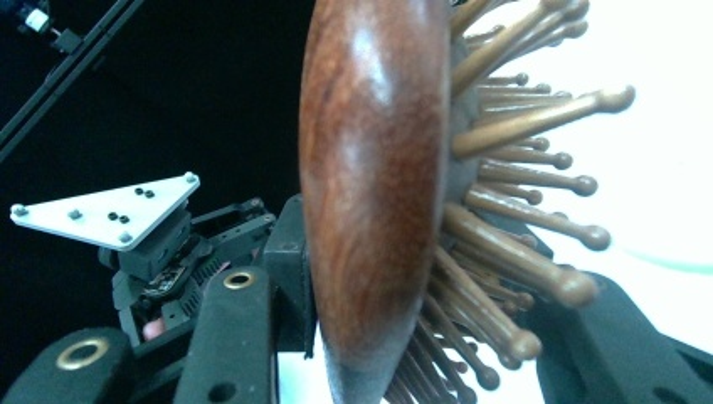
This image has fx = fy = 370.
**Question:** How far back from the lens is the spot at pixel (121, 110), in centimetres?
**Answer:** 96.9

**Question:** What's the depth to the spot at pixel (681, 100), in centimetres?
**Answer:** 26.0

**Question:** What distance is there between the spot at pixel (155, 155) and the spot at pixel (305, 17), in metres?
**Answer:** 0.615

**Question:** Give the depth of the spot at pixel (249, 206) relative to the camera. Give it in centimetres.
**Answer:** 29.5

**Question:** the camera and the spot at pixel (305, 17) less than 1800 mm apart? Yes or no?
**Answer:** yes

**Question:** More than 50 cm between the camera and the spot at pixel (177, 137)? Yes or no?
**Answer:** yes

